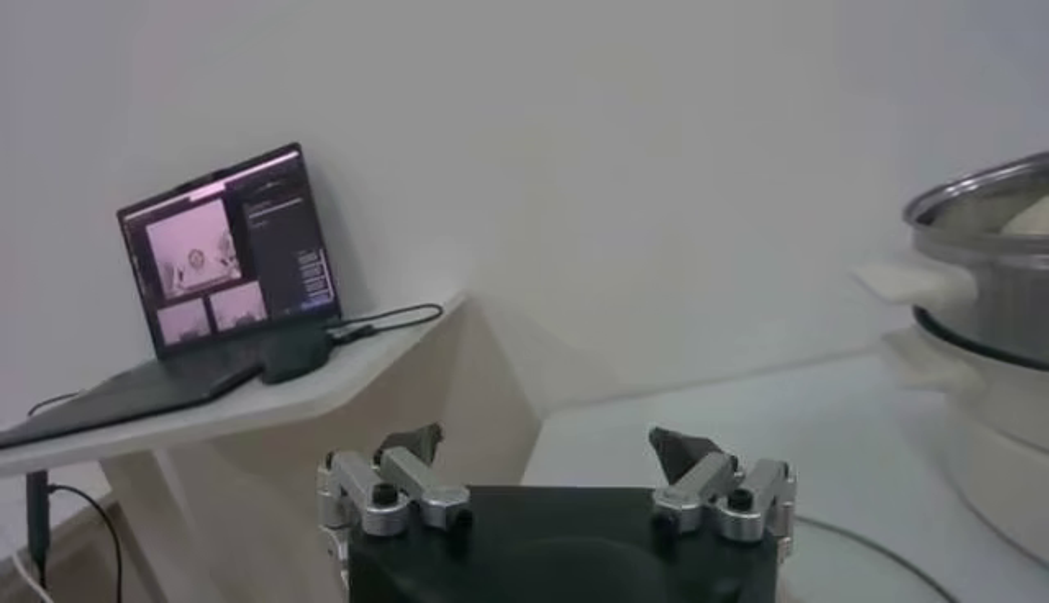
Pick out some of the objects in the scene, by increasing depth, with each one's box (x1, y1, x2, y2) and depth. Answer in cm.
1. white electric steamer pot: [856, 154, 1049, 562]; 31.0 cm
2. black laptop: [0, 144, 341, 449]; 78.5 cm

